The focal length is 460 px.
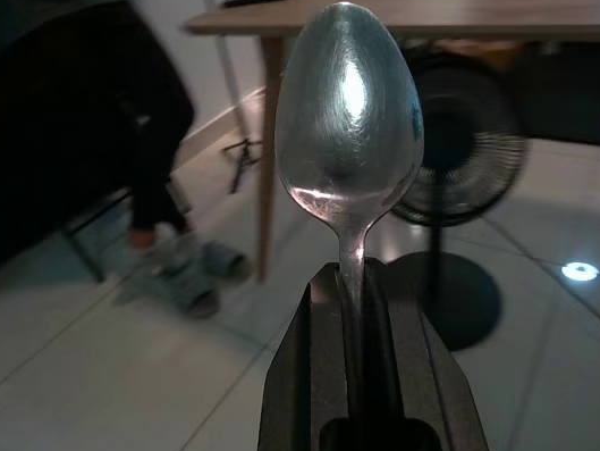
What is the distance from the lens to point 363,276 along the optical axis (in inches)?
3.72

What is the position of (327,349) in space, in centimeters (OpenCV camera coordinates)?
(0.4, 1.9, 7.3)

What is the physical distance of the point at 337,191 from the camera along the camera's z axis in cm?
11.7

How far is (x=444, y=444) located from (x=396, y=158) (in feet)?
0.233

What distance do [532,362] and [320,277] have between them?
1047 millimetres

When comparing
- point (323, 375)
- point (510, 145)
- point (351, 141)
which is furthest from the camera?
point (510, 145)

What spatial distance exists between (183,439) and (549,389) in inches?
29.76

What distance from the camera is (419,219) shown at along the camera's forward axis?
91.8 cm

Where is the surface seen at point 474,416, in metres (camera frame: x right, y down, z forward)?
(0.026, 0.028, 0.069)

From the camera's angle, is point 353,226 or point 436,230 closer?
point 353,226

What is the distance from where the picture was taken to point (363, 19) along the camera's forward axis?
0.124 m

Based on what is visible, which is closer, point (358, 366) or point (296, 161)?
point (358, 366)

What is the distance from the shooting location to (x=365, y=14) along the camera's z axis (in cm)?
12.9

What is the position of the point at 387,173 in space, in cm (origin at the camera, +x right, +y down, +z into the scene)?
(2.2, -1.3, 11.5)

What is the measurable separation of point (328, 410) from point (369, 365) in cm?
1.6

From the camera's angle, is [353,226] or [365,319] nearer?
[365,319]

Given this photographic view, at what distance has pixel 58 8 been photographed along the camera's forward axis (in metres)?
0.940

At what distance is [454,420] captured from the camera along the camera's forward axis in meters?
0.066

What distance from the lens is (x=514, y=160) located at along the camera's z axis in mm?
823

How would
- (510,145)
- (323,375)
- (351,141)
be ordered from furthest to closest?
(510,145), (351,141), (323,375)

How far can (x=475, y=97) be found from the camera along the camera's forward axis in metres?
0.832
